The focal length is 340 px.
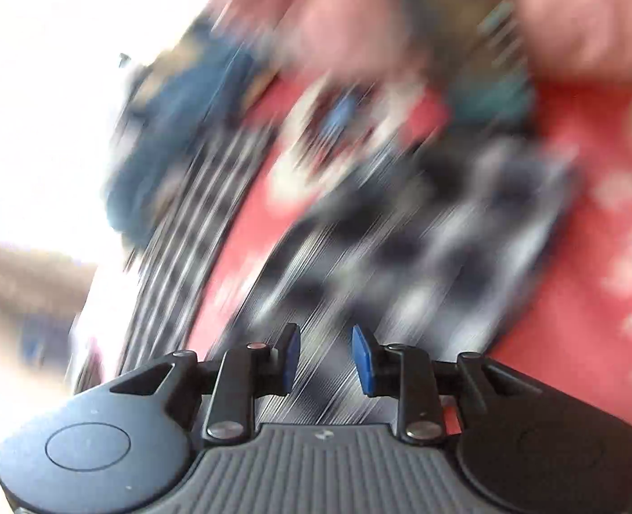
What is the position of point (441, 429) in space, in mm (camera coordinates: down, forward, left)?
(34, 57, -25)

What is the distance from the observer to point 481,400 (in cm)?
6.5

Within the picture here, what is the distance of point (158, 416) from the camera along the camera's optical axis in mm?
59

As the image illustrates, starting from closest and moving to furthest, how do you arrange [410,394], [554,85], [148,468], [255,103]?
[148,468] < [410,394] < [554,85] < [255,103]

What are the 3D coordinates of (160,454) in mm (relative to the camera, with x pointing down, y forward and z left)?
(35, 48, 29)

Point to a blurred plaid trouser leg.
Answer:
[431, 245]

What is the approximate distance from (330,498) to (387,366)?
0.058 metres

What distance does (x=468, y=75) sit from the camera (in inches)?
7.81

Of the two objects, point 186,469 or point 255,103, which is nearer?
point 186,469

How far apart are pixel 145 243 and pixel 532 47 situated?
2.245ft

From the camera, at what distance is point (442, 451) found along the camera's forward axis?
52mm

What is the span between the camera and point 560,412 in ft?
0.176

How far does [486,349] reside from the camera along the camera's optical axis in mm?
171

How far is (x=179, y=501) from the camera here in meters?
0.039

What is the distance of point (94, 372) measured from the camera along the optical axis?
62.5 cm

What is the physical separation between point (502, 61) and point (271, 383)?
0.240m

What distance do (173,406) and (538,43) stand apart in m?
0.269
